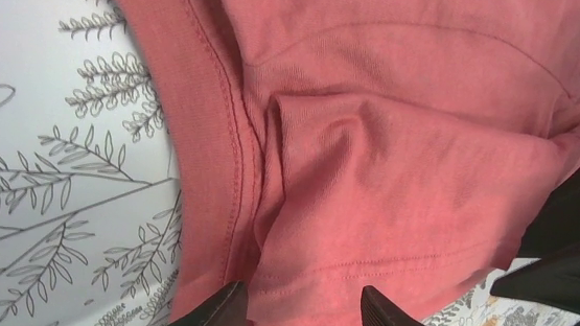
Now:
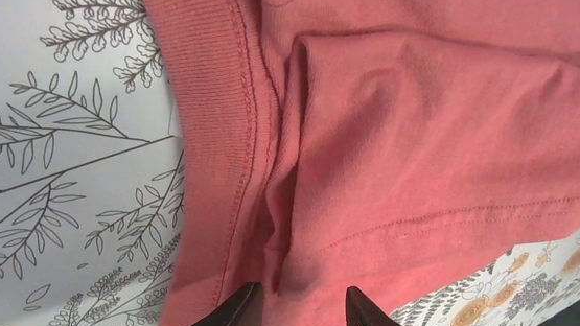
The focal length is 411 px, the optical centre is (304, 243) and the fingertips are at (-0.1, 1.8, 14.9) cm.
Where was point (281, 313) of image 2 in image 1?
out of view
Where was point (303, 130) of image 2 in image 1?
[282, 170]
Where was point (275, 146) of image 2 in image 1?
[259, 184]
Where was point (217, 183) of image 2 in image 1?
[211, 218]
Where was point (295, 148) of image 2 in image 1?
[277, 185]
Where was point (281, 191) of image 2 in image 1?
[266, 224]
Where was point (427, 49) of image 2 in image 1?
[380, 110]
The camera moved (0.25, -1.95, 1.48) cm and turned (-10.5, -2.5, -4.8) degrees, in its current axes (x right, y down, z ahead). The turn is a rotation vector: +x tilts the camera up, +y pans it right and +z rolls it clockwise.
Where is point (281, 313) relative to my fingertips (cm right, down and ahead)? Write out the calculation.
In image 1: out of view, so can't triangulate
Depth ≈ 15.9 cm
Right of the camera = (x − centre x) × depth ÷ focal length = (281 − 304) × 15.9 ÷ 411 = -0.9 cm
Down from the camera = (y − centre y) × depth ÷ focal length = (313 − 243) × 15.9 ÷ 411 = 2.7 cm
Offset = (right, down, depth) − fingertips = (-0.9, 2.7, 15.9) − (-0.1, 1.8, 14.9) = (-0.8, 0.9, 1.0) cm
Between the fingers? maybe
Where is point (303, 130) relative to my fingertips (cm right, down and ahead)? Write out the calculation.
In image 1: (282, 170)
Lens distortion: small
Without the rotation = (282, 170) rotated by (10.5, 2.5, 4.8) degrees = (309, 88)
Disparity in y = 88 − 130 = -42 px
Pixels from centre = 88 − 243 = -155 px
Depth = (focal length × move down − pixels from centre × move ahead) ÷ disparity = (411 × (-1.95) − (-155) × 1.48) ÷ (-42) = (-801.45 − (-229.4)) ÷ (-42) = -572.05 ÷ (-42) = 13.6 cm
Right of the camera = (x − centre x) × depth ÷ focal length = (303 − 304) × 13.6 ÷ 411 = 0.0 cm
Down from the camera = (y − centre y) × depth ÷ focal length = (130 − 243) × 13.6 ÷ 411 = -3.7 cm
Offset = (right, down, depth) − fingertips = (0.0, -3.7, 13.6) − (-0.1, 1.8, 14.9) = (0.1, -5.5, -1.3) cm
Between the fingers? no
